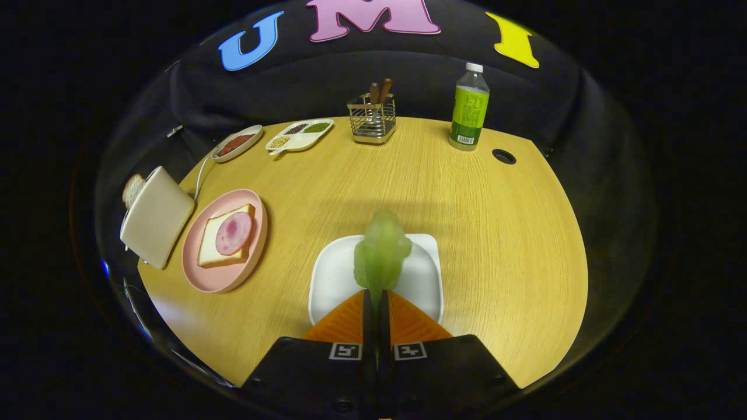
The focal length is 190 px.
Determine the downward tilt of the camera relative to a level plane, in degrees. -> 53 deg
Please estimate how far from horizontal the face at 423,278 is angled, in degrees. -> 1 deg
